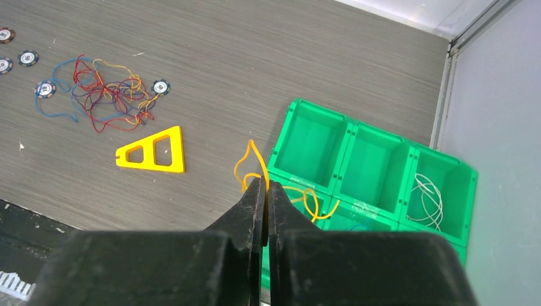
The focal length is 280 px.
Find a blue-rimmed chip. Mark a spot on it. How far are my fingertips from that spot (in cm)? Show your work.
Where the fingertips would meet: at (266, 185), depth ≈ 14.9 cm
Blue-rimmed chip: at (46, 88), depth ≈ 57.2 cm
Forward = object depth − fingertip depth = 57.2 − 14.9 = 42.3 cm
Right of the fingertips ≈ -47.0 cm
Down from the fingertips ≈ -15.3 cm
Total distance = √(forward² + right² + down²) = √(42.3² + (-47.0)² + (-15.3)²) = 65.1 cm
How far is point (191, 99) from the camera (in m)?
0.589
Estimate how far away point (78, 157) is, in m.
0.537
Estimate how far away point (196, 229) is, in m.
0.514
